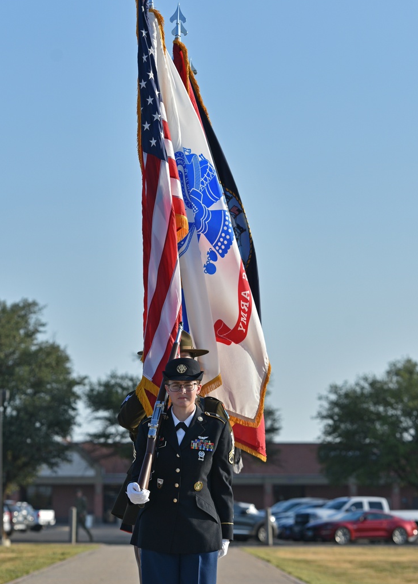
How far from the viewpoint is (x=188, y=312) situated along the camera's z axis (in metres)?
8.22

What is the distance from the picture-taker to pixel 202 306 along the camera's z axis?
26.9 feet

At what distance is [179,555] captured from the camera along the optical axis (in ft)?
19.1

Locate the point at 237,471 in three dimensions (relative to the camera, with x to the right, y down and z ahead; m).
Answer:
(0.21, 1.31, 6.97)

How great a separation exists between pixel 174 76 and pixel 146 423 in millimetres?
4019

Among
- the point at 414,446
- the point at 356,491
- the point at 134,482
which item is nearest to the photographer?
the point at 134,482

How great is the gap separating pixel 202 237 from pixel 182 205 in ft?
1.42

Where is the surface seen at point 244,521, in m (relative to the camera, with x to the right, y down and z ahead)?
(1.28, 8.29, 34.46)

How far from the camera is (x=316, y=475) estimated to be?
62249 millimetres

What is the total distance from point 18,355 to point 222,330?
3630cm

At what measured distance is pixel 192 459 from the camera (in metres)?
5.85

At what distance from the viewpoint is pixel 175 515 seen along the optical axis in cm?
578

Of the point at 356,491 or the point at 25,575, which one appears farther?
the point at 356,491

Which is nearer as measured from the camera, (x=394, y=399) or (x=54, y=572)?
(x=54, y=572)

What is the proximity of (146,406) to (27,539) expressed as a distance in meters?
32.8

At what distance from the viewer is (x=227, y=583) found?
587 inches

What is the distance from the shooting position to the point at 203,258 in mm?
8459

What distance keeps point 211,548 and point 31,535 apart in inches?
1508

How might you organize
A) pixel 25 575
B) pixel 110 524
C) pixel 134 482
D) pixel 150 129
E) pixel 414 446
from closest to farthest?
pixel 134 482 → pixel 150 129 → pixel 25 575 → pixel 414 446 → pixel 110 524

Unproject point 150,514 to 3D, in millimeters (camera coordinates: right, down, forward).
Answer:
(-362, 1368, 5859)

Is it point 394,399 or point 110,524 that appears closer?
point 394,399

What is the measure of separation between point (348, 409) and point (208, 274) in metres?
33.1

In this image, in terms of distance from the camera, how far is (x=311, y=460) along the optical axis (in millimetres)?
63483
